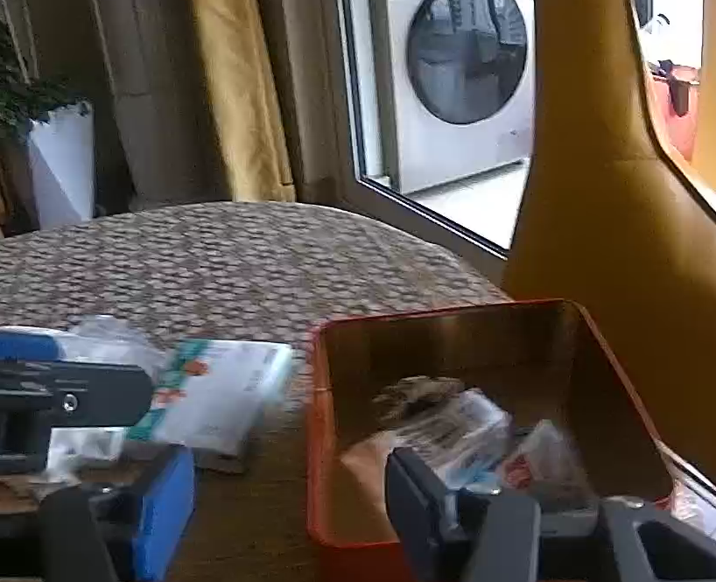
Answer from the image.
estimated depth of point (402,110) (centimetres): 184.9
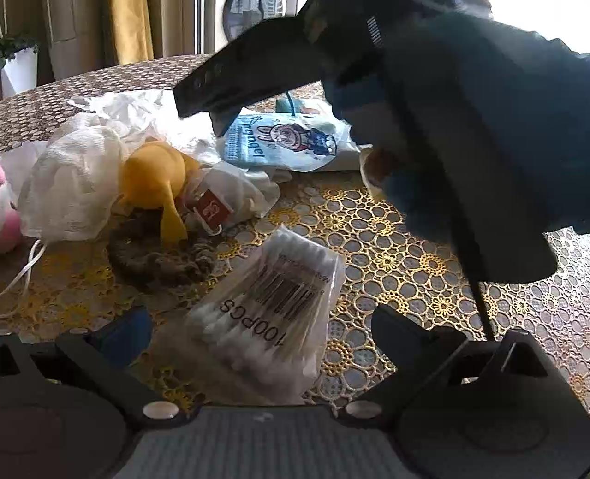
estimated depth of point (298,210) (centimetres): 24.1
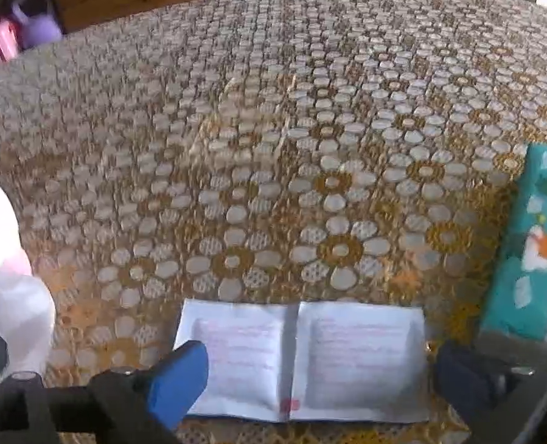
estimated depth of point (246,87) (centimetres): 31.9
